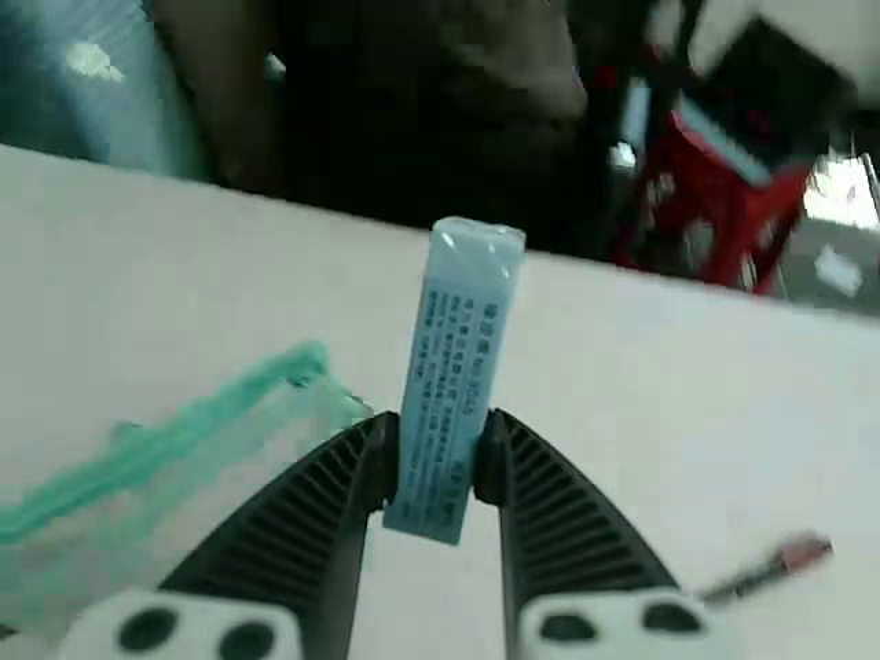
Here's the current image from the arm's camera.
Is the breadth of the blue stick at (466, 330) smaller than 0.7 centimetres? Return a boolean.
False
